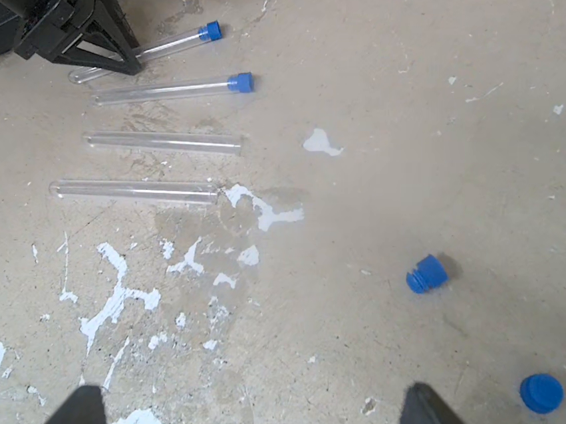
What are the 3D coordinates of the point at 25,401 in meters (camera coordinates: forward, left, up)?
(0.299, 0.172, -0.115)

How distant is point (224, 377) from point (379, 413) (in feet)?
0.297

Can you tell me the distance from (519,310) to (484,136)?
112 millimetres

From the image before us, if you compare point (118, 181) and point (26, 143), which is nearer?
point (118, 181)

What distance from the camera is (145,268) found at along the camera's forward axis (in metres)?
0.325

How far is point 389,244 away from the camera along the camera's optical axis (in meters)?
0.299

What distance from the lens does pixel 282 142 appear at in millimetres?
350

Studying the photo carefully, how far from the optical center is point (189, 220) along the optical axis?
0.335m

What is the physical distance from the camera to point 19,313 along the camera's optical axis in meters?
0.328

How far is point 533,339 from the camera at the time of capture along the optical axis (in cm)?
26.2

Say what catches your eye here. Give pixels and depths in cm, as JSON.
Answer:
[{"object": "table", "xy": [511, 69], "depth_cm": 34.0}]

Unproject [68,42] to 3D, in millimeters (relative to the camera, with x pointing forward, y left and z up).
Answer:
(349, 180, 133)

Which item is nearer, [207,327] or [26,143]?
[207,327]

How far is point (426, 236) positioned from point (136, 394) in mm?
206

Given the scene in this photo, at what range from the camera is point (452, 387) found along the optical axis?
0.260m

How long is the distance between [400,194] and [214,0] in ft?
0.916

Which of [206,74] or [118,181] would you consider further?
[206,74]

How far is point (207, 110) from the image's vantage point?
380 millimetres
